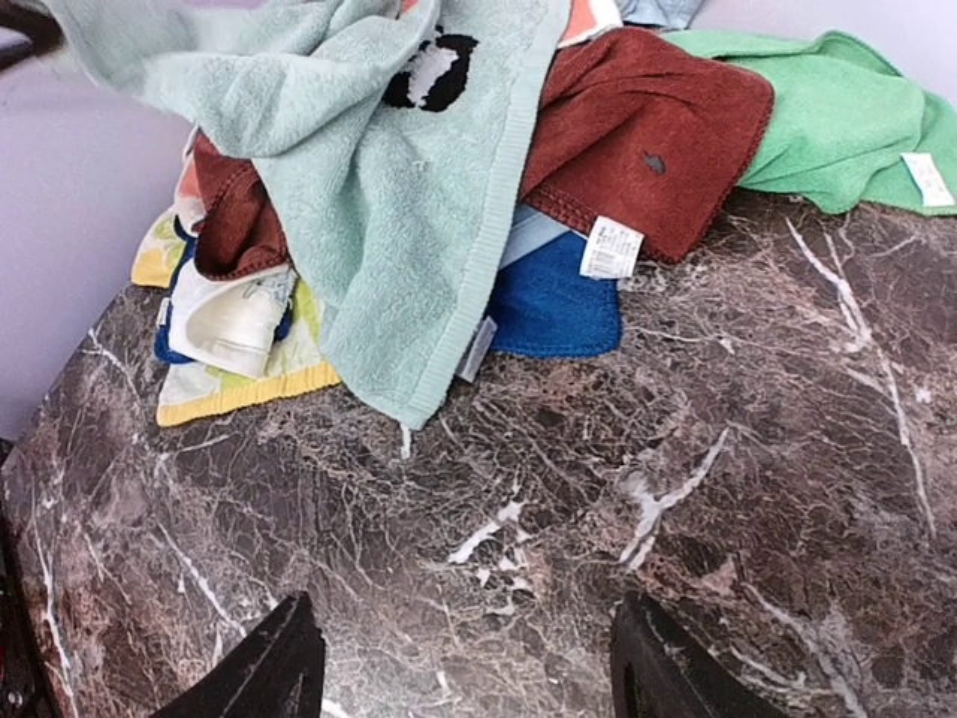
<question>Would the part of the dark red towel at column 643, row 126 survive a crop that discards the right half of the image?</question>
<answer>no</answer>
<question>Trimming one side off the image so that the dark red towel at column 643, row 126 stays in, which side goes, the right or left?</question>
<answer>left</answer>
